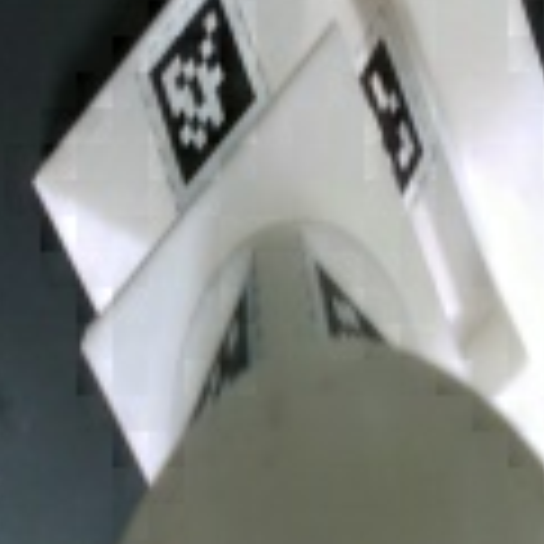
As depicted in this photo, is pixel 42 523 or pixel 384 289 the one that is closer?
pixel 384 289

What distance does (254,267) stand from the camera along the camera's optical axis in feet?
0.367

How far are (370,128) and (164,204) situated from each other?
5.9 cm

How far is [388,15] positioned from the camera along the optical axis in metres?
0.171

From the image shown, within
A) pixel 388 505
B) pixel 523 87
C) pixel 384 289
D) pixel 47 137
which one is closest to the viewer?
pixel 388 505

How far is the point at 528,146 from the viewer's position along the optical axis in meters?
0.162

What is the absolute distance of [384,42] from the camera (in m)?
0.171

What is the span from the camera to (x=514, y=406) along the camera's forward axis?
175mm

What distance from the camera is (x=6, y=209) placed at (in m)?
0.185

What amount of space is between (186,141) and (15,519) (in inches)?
3.37

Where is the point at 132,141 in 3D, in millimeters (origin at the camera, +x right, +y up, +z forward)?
(-33, 17, 170)

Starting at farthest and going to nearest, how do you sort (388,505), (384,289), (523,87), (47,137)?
(47,137)
(523,87)
(384,289)
(388,505)

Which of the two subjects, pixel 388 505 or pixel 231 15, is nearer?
pixel 388 505

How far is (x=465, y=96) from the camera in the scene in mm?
159

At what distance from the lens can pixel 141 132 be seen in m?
0.169

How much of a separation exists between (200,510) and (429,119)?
0.125m

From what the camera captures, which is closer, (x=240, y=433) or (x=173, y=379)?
(x=240, y=433)

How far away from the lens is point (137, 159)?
169mm

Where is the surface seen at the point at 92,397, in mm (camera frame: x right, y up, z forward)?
(-50, -20, 197)

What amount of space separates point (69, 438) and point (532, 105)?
130mm

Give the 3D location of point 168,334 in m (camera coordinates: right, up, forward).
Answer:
(-0.019, -0.006, 0.128)

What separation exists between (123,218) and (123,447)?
0.048 m

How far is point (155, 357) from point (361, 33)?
0.233 ft
